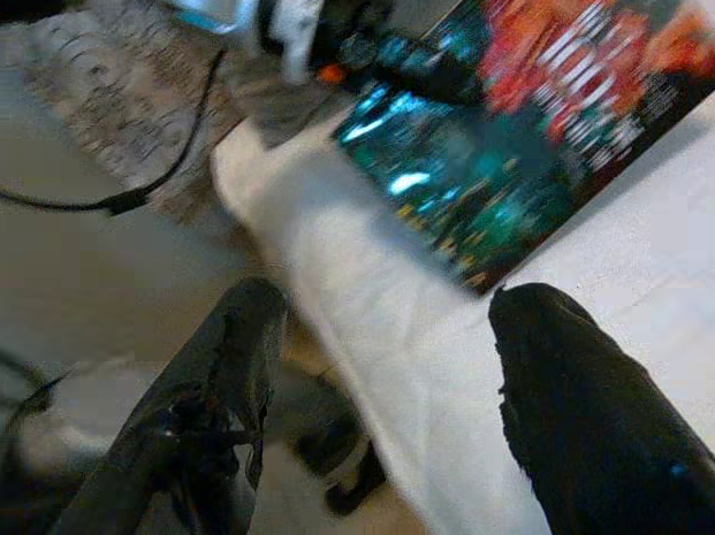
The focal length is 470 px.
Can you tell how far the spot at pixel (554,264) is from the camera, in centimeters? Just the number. 29.0
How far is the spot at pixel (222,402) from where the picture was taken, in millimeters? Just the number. 65
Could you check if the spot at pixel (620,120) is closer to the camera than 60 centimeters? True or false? True
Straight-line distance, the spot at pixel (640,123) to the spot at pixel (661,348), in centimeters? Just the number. 13.0
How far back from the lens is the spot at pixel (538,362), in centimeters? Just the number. 8.0
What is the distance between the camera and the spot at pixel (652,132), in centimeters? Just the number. 27.2
